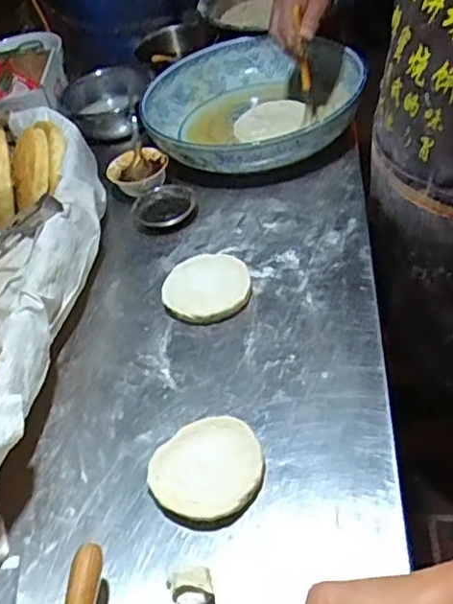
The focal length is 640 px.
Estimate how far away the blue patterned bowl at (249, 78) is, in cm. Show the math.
Opposite edges: (140, 104), (358, 104)
Actual span: about 35.2 cm
Span in pixels = 358 - 140 = 218 px
Distance = focal length * actual span / span in pixels = 640 * 35.2 / 218 = 103.3 cm
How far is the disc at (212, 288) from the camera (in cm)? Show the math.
Opposite edges: (160, 289), (251, 289)
Actual span: about 11.4 cm
Span in pixels = 251 - 160 = 91 px
Distance = focal length * actual span / span in pixels = 640 * 11.4 / 91 = 80.2 cm
